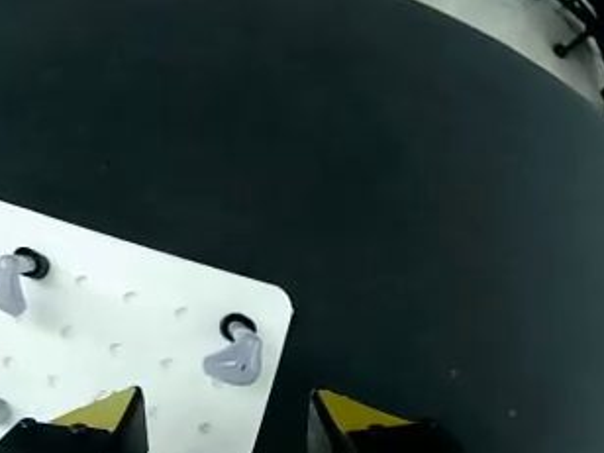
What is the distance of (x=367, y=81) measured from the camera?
20.4 centimetres

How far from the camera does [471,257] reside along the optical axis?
19.8 cm

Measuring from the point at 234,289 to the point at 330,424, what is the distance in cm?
6.6

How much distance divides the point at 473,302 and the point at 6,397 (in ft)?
0.70

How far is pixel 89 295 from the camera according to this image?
0.14 m

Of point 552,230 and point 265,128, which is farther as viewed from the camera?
point 552,230

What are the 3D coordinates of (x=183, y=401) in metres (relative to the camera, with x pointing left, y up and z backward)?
(0.042, -0.065, -0.138)

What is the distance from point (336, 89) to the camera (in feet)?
0.65

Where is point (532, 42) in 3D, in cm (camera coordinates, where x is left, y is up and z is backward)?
(-107.5, 81.6, -153.2)

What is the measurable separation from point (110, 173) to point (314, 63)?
0.11 metres

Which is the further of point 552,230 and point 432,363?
point 552,230

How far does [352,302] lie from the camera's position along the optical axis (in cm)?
17.4

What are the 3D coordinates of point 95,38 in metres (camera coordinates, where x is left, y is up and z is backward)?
(0.096, 0.093, -0.167)

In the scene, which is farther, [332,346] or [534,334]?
[534,334]

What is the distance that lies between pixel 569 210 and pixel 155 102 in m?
0.26

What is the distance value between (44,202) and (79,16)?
0.10m

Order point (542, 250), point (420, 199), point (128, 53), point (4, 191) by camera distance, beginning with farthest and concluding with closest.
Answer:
point (542, 250) > point (420, 199) > point (128, 53) > point (4, 191)

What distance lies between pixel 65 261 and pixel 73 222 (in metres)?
0.02

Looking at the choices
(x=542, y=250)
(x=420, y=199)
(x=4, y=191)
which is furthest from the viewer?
(x=542, y=250)

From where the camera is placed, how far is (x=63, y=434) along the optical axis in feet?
0.25

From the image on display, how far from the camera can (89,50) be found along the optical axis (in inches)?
6.49

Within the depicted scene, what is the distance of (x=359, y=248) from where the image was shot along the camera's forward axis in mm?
180

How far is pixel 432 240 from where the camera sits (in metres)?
0.19
